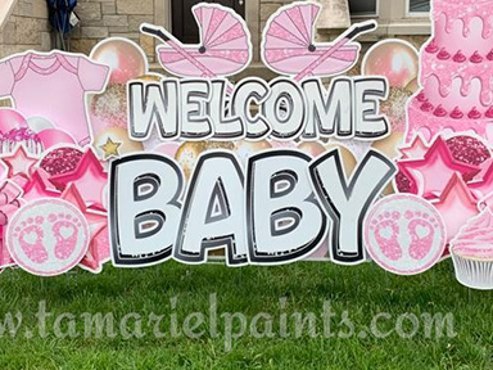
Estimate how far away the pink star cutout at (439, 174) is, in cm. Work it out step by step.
Edge pixels: (398, 190), (478, 149)
True span ≈ 39.4 cm
Span in pixels = sqrt((478 - 398)^2 + (190 - 149)^2) = 90 px
Focal length ≈ 740 px
Depth = focal length * true span / span in pixels = 740 * 39.4 / 90 = 324.0 cm
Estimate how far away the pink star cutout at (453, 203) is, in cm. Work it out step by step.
Edge pixels: (457, 173), (448, 242)
True span ≈ 30.0 cm
Span in pixels = sqrt((457 - 448)^2 + (242 - 173)^2) = 70 px
Depth = focal length * true span / span in pixels = 740 * 30.0 / 70 = 317.1 cm
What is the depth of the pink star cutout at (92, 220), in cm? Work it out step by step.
Edge pixels: (73, 183), (96, 273)
True span ≈ 40.6 cm
Span in pixels = sqrt((96 - 73)^2 + (273 - 183)^2) = 93 px
Depth = focal length * true span / span in pixels = 740 * 40.6 / 93 = 323.1 cm
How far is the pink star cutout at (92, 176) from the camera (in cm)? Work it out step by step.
Edge pixels: (91, 149), (88, 208)
True span ≈ 26.0 cm
Span in pixels = sqrt((91 - 88)^2 + (208 - 149)^2) = 59 px
Depth = focal length * true span / span in pixels = 740 * 26.0 / 59 = 326.1 cm
